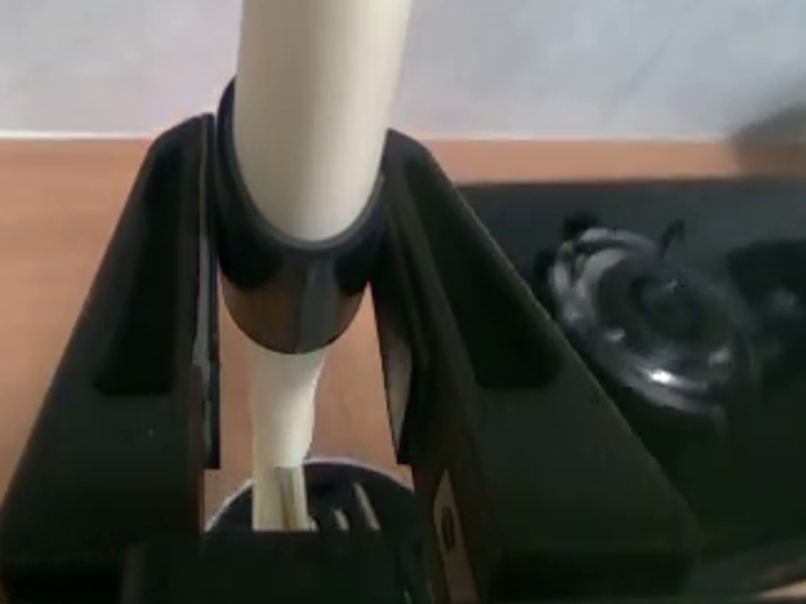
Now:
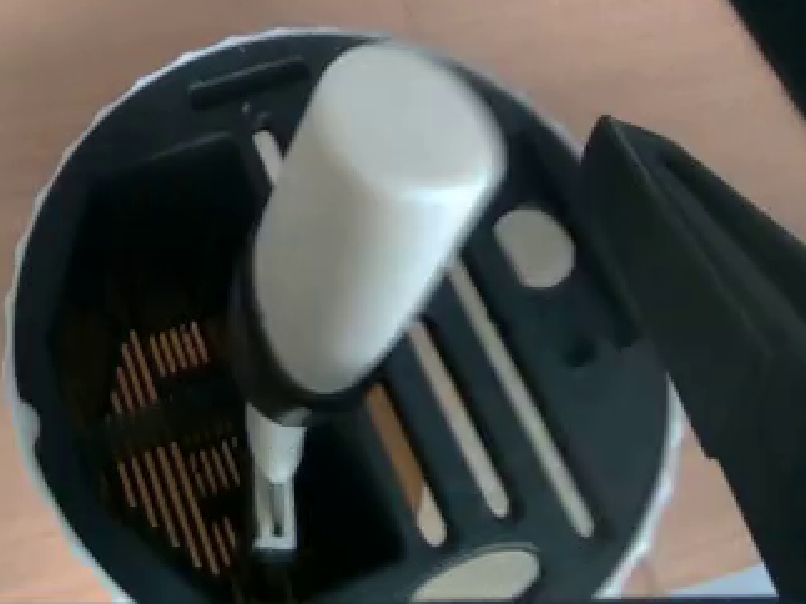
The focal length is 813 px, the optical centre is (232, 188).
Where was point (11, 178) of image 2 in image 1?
hidden
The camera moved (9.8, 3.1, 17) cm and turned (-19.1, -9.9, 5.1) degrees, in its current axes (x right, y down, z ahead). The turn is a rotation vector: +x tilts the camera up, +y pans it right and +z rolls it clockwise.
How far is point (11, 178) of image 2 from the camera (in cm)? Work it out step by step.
In image 1: hidden, so can't triangulate
Estimated depth ≈ 37.6 cm
